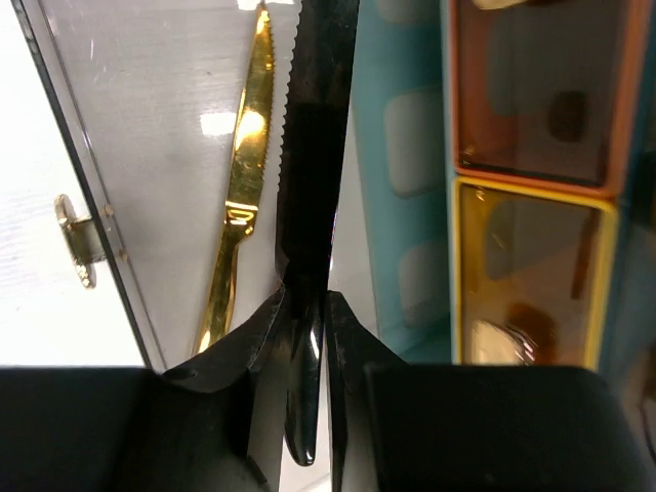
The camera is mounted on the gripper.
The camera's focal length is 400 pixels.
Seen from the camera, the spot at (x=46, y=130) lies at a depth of 17 cm.
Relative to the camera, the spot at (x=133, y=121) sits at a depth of 19 cm.
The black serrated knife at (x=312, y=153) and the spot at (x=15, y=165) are 14 cm apart.
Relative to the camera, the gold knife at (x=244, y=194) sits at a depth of 22 cm.
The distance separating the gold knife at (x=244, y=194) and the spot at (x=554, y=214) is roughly 15 cm.
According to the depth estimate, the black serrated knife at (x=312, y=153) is 13 cm from the camera.
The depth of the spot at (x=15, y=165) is 17 cm.
